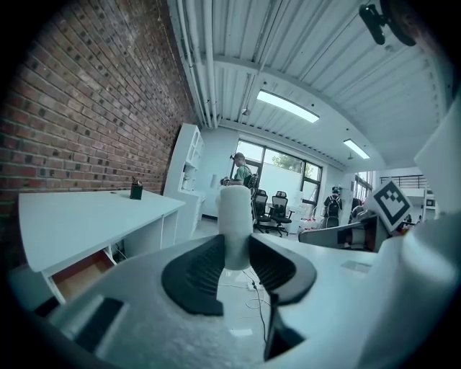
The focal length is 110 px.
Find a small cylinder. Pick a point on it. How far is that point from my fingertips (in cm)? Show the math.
Where the fingertips would meet: pixel (242, 231), depth ≈ 11.0 cm
Small cylinder: pixel (235, 212), depth ≈ 10.2 cm
Ahead = object depth − fingertip depth = 10.2 − 11.0 = -0.8 cm
Right of the fingertips ≈ -0.7 cm
Down from the fingertips ≈ -2.3 cm
Straight-line distance = √(ahead² + right² + down²) = √((-0.8)² + (-0.7)² + (-2.3)²) = 2.5 cm
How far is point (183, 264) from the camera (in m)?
0.055
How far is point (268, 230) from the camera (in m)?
2.716
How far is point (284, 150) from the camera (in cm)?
337.6
